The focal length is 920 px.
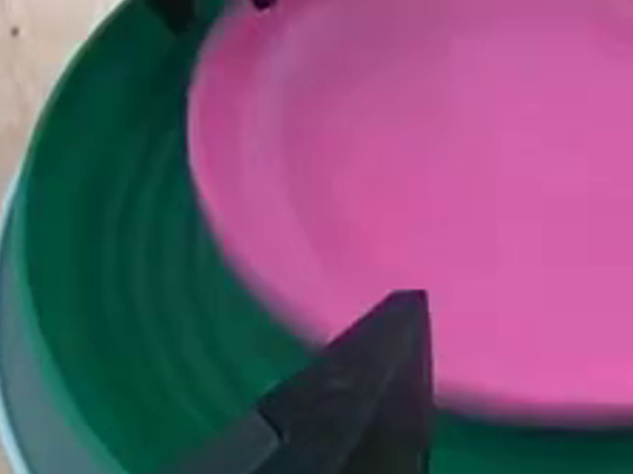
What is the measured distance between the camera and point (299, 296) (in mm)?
217

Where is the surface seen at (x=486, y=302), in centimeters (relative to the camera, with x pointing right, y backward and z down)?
(4.2, -22.4, 1.6)

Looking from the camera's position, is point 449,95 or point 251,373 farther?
point 449,95

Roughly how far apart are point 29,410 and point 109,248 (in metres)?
0.043

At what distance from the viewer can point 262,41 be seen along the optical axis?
27.0 centimetres

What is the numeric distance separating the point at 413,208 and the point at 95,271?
80 mm

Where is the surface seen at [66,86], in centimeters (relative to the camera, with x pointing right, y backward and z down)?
(-6.4, -25.9, -4.0)

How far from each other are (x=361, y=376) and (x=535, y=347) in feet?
0.458

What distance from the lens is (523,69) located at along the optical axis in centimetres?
27.1

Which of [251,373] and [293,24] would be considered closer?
[251,373]

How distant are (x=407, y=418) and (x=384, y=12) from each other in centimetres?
21.4

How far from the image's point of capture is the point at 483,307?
22.2cm

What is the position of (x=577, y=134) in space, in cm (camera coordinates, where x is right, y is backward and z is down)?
(7.4, -25.6, -2.9)

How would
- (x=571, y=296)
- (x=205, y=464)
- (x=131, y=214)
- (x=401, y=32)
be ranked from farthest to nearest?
1. (x=401, y=32)
2. (x=131, y=214)
3. (x=571, y=296)
4. (x=205, y=464)

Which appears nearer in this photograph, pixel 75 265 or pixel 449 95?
pixel 75 265

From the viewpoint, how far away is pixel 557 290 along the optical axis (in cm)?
22.4

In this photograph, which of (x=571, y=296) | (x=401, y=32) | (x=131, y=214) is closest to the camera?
(x=571, y=296)

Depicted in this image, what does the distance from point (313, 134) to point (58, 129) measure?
0.213 ft

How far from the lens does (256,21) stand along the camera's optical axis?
0.890ft

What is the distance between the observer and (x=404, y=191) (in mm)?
248

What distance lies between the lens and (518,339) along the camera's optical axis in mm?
215

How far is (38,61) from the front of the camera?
33.5 cm

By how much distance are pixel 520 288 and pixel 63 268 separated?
0.360 ft
